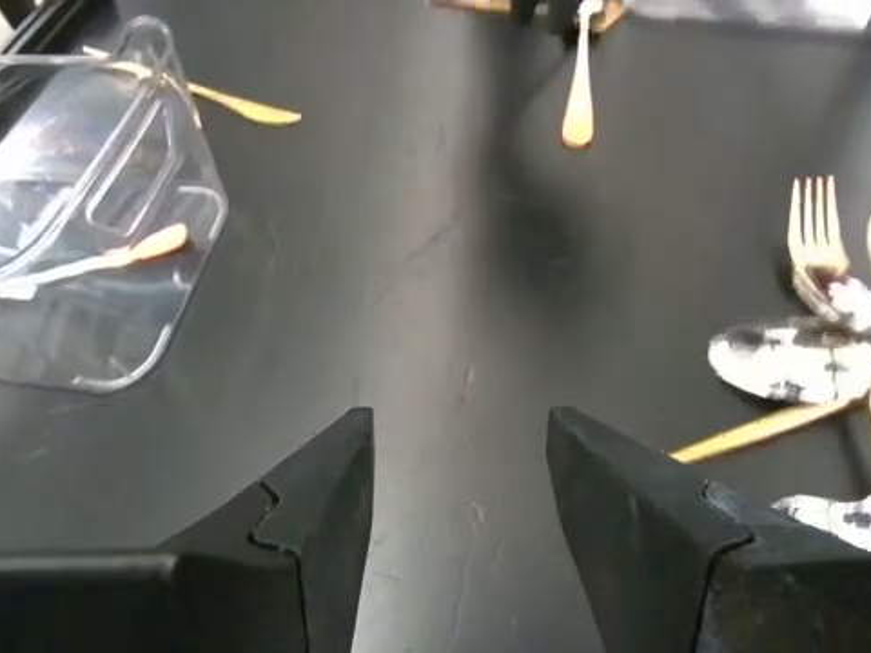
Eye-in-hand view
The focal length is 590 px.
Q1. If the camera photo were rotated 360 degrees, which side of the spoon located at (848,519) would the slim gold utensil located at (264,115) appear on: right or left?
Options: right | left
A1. left

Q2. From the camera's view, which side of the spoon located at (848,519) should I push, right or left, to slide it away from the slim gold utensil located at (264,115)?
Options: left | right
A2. left

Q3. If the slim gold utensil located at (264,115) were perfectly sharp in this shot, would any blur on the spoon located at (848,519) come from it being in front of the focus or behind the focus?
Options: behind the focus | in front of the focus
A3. in front of the focus

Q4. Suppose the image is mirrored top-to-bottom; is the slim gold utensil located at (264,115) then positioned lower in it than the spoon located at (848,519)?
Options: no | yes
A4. yes

